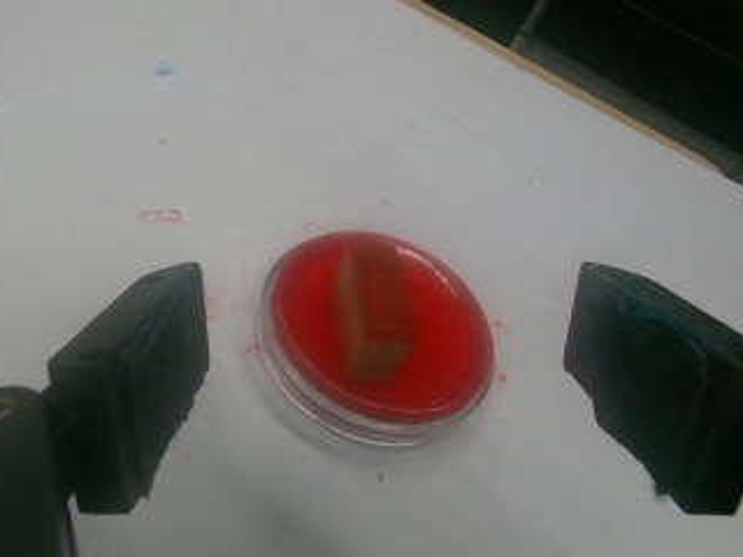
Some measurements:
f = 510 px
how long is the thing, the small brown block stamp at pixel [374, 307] roughly 4.0cm
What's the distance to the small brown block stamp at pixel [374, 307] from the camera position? roughly 13.7cm
